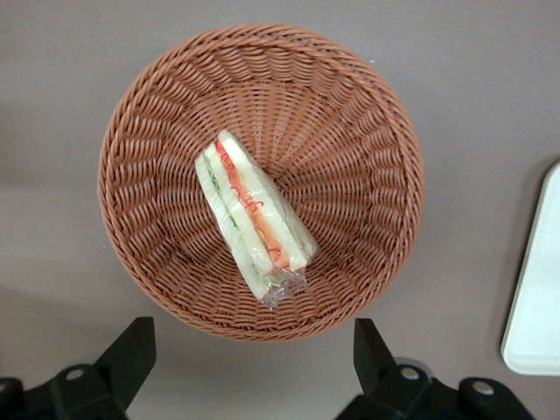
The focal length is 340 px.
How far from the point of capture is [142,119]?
0.979ft

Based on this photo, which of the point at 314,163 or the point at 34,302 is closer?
the point at 314,163

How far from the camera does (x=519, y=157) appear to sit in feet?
1.14

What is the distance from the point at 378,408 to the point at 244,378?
383 mm

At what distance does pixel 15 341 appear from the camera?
41.2cm

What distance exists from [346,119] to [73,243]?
32.2 centimetres

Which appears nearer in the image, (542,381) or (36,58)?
(36,58)

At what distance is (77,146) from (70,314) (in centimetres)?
20.1

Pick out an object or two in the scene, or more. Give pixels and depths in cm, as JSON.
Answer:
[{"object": "sandwich", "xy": [252, 215], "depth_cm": 26.6}, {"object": "round reddish-brown wicker basket", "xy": [367, 131], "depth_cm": 31.4}, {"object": "cream tray", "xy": [535, 288], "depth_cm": 38.5}]

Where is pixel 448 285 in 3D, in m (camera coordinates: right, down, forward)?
(0.190, 0.081, 0.387)

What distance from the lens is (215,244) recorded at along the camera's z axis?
0.36 meters

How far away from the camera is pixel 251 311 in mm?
361

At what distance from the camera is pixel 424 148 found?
13.54 inches

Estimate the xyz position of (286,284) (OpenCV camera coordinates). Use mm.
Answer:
(3, 51, 247)

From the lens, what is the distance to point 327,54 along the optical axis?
267 mm

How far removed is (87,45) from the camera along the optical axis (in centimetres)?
32.0

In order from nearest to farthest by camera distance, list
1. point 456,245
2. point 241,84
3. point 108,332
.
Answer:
point 241,84
point 456,245
point 108,332

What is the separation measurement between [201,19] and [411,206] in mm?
257
